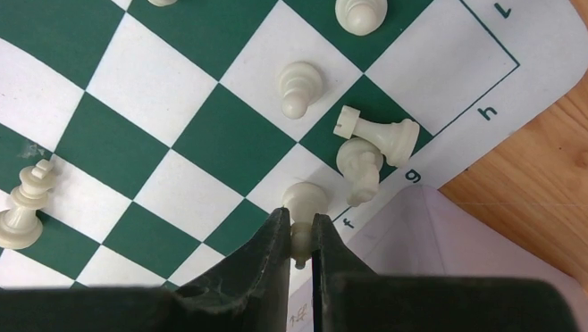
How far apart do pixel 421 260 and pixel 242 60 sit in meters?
0.091

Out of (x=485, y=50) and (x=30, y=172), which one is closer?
(x=485, y=50)

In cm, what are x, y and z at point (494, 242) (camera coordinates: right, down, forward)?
(8.4, 3.2, 15.5)

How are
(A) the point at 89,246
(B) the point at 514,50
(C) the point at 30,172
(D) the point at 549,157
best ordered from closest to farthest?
1. (B) the point at 514,50
2. (D) the point at 549,157
3. (C) the point at 30,172
4. (A) the point at 89,246

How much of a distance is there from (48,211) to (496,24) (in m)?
0.204

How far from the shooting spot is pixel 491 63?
0.126m

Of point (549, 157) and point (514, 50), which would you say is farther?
point (549, 157)

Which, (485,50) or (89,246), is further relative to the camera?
(89,246)

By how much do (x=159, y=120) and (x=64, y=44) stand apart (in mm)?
40

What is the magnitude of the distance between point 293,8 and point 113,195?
11.5 cm

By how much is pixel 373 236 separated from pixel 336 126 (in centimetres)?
5.2

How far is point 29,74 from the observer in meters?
0.148

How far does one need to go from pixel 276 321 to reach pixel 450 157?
0.099 metres

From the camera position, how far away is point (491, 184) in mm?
153

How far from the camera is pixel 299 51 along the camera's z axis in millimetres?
132

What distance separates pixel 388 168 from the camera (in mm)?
153

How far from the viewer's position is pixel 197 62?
0.138 meters

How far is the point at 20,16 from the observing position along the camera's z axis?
136 millimetres

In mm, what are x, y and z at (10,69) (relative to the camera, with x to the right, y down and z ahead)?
(-104, -36, 147)

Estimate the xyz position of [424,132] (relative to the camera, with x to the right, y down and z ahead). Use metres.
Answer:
(0.049, -0.013, 0.143)

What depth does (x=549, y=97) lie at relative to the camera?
0.130 m

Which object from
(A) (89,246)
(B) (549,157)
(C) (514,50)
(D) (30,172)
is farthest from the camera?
(A) (89,246)

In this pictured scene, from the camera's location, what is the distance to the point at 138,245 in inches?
7.58
